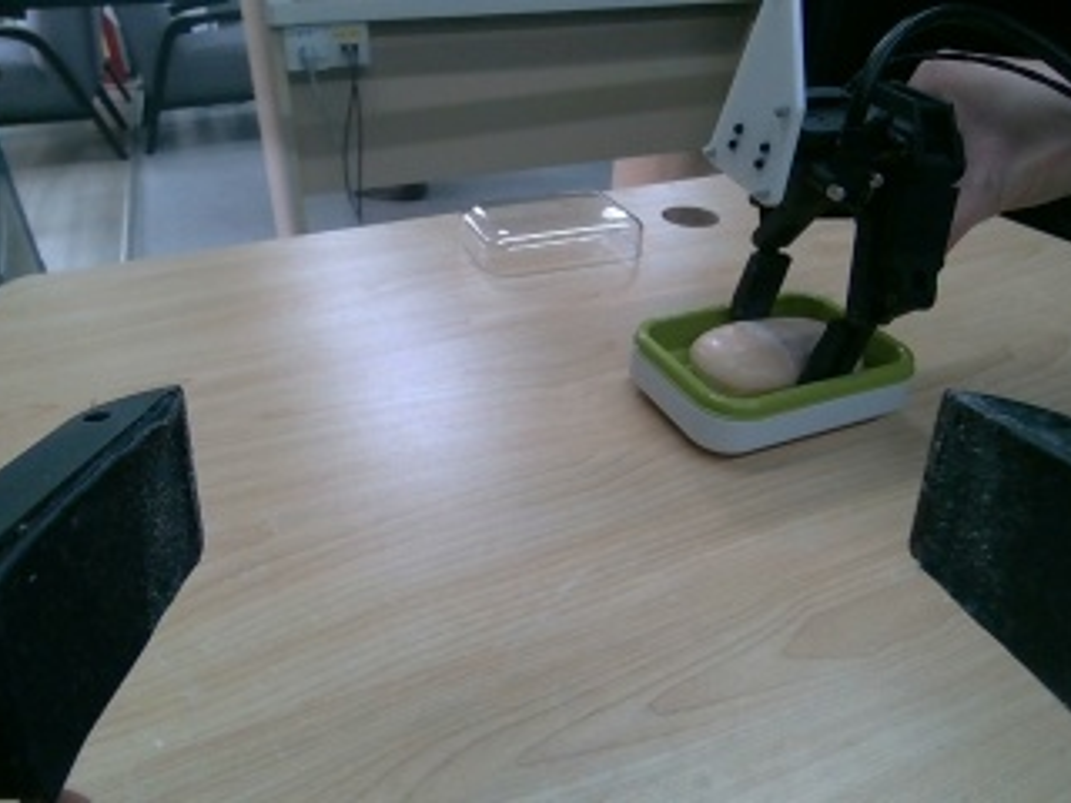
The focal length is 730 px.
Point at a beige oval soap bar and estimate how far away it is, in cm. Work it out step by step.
Location: (751, 352)
Edge pixels: (691, 356), (808, 356)
Apparent size = 808 - 691 = 117 px
Physical size ≈ 5.9 cm
Distance from the camera = focal length * physical size / apparent size = 730 * 5.9 / 117 = 36.8 cm
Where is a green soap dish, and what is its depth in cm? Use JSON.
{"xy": [737, 426], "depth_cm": 34.9}
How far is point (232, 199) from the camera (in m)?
2.52
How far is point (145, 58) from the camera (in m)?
2.92
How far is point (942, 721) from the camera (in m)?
0.25
